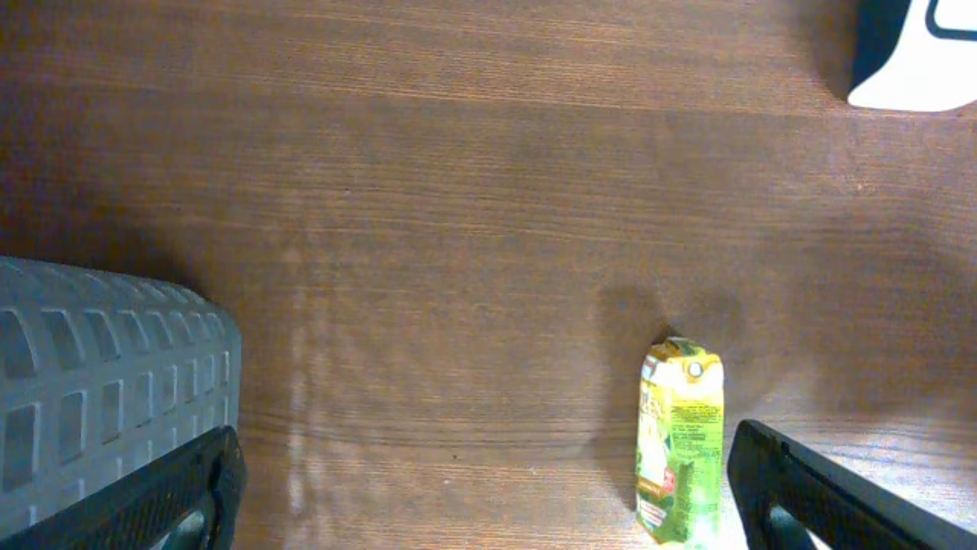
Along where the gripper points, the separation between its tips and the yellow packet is 0.185 m.
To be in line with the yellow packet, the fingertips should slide 0.127 m right.
